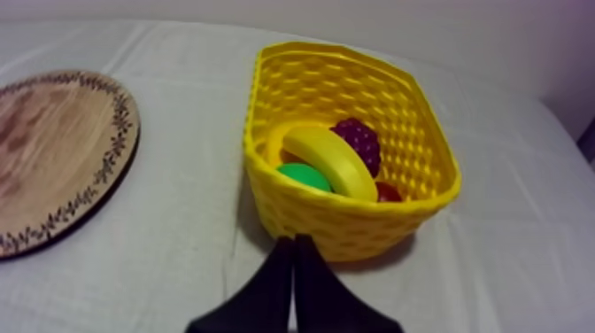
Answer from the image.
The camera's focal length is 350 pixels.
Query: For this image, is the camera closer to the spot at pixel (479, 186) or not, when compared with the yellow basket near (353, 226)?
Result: No.
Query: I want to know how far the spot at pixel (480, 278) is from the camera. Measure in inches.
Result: 12.6 inches.
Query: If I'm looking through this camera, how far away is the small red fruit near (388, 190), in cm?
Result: Looks like 32.1 centimetres.
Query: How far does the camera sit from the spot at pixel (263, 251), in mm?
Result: The camera is 295 millimetres from the spot at pixel (263, 251).
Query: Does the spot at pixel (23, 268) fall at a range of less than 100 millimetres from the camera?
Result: No.
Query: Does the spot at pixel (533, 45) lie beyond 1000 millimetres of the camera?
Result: No.
